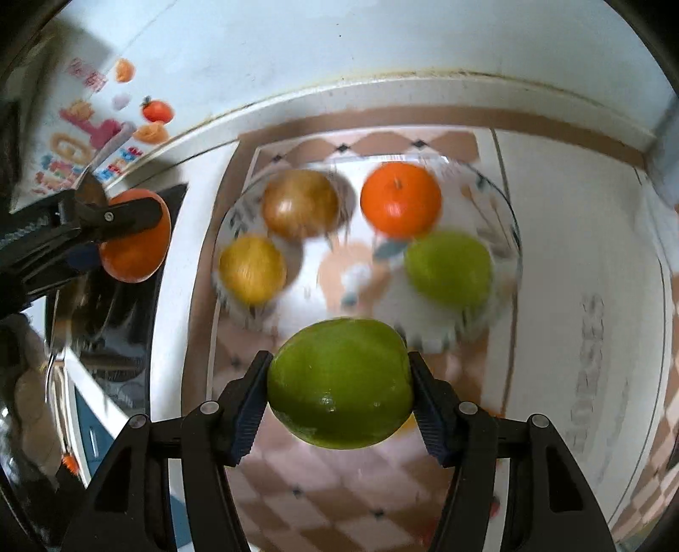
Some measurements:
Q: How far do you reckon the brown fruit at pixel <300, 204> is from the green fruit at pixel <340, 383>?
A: ~13.9 cm
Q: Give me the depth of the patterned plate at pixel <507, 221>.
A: ~16.6 cm
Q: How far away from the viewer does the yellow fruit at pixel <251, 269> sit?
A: ~19.3 cm
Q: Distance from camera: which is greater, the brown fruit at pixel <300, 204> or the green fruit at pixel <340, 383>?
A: the brown fruit
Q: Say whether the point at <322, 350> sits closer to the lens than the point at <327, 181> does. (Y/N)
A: Y
